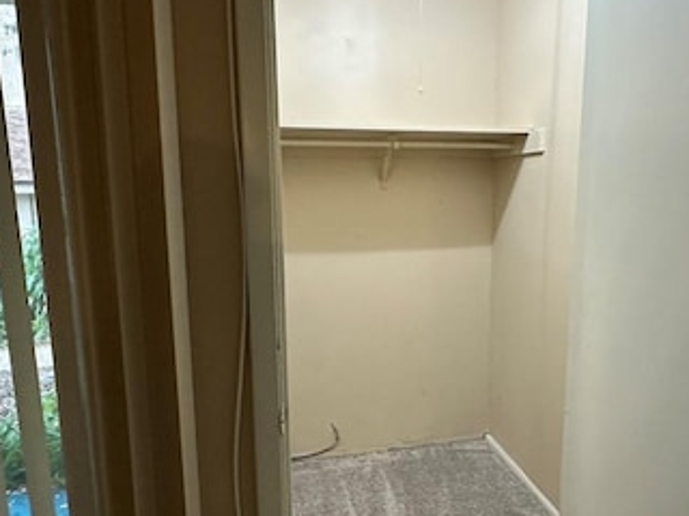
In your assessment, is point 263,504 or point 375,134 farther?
point 375,134

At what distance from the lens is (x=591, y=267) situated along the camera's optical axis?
1.12m

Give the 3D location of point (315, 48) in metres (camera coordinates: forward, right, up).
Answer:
(2.50, -0.10, 0.94)

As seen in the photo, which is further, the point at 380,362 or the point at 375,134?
the point at 380,362

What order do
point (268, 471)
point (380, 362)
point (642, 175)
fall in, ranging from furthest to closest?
point (380, 362)
point (268, 471)
point (642, 175)

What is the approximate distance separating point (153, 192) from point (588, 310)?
922 millimetres

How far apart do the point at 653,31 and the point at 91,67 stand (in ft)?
3.20

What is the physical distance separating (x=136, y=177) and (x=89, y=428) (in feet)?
1.54

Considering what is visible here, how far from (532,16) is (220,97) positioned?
172 centimetres

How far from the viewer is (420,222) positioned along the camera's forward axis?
264cm

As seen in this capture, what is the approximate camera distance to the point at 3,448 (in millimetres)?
1042

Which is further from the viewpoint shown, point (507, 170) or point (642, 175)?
point (507, 170)

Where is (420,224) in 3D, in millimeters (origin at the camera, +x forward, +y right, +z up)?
(2644, 403, 159)

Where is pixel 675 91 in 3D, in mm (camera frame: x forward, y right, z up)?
(837, 549, 273)

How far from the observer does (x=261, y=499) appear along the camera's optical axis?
113 cm

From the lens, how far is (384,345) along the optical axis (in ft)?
8.87

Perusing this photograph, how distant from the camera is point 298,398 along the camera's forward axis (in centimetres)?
268

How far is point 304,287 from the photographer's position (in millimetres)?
2619

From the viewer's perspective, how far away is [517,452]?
2465mm

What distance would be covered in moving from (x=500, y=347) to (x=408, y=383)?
1.69 ft

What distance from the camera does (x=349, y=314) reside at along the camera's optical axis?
2.66 metres

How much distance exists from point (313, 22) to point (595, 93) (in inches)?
66.1

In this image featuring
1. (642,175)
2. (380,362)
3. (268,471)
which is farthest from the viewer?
(380,362)
